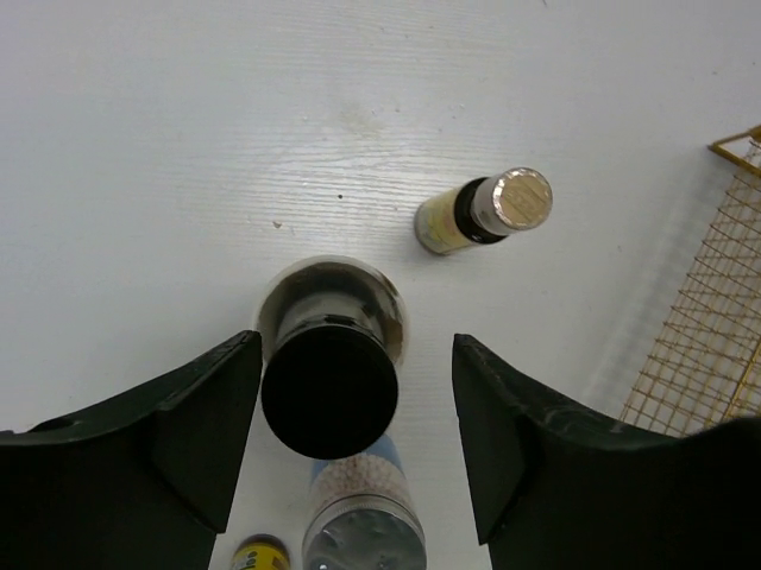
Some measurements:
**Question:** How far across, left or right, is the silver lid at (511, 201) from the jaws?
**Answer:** right by 0.066 m

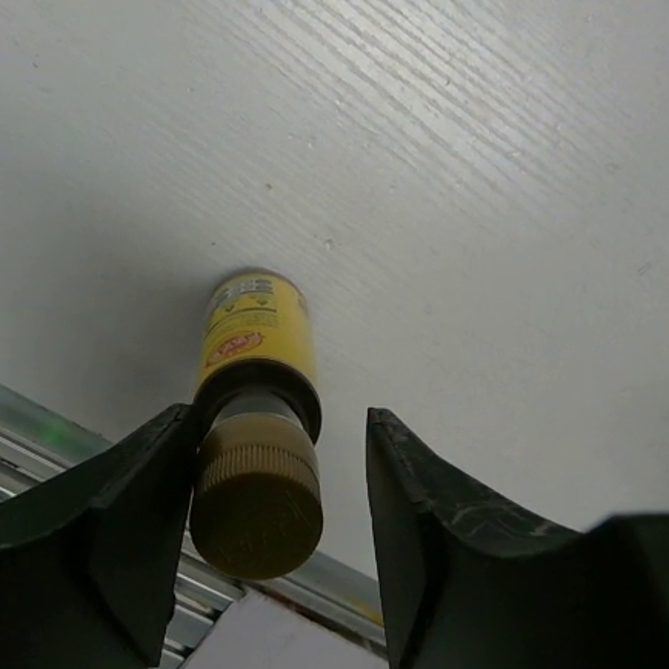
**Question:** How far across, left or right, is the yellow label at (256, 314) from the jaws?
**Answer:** left by 0.009 m

